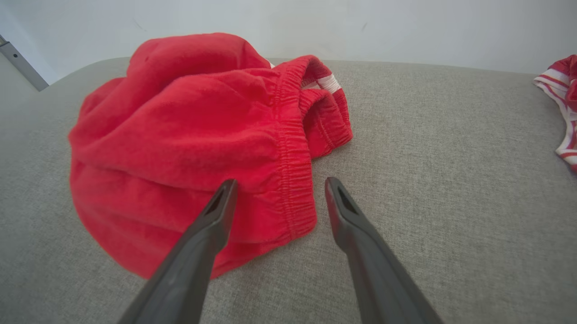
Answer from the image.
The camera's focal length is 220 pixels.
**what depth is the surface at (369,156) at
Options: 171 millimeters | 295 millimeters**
171 millimeters

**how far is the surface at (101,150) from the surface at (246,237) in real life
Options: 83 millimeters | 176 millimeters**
83 millimeters

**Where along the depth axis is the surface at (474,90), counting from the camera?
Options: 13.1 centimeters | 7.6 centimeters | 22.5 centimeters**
22.5 centimeters

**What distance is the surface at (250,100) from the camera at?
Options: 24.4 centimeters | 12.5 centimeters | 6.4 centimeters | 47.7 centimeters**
12.5 centimeters

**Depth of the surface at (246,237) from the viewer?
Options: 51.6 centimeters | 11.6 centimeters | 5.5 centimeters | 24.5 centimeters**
11.6 centimeters

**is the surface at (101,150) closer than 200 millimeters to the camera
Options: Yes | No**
Yes

